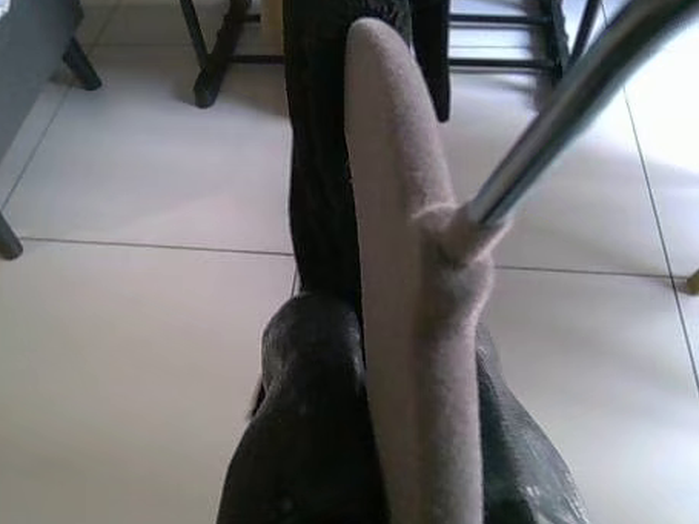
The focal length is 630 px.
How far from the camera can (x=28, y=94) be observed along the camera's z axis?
0.93 metres

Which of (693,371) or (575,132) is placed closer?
(575,132)

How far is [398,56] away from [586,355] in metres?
0.89

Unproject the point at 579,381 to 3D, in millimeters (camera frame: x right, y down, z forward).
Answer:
(316, 167, 867)

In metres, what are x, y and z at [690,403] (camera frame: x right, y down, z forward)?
(0.458, 0.192, 0.855)

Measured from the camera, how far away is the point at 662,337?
90.8 centimetres

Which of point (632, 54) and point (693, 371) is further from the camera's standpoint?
point (693, 371)

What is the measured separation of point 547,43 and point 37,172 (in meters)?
1.00

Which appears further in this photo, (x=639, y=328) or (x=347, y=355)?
(x=639, y=328)

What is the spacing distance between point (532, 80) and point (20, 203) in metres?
0.96

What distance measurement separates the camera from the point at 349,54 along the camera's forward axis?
88 millimetres

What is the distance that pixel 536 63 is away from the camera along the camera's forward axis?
1.17m

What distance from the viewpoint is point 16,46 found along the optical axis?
2.908 ft

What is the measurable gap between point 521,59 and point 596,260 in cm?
46.5

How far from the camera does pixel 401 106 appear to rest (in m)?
0.07

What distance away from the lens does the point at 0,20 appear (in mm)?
851

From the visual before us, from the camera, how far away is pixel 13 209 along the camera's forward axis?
1.01 m

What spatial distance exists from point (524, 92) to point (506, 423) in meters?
1.20

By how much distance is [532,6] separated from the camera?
131.0cm

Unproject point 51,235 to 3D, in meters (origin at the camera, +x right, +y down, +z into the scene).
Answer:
(-0.490, -0.041, 0.981)

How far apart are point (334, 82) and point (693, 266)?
1029 mm
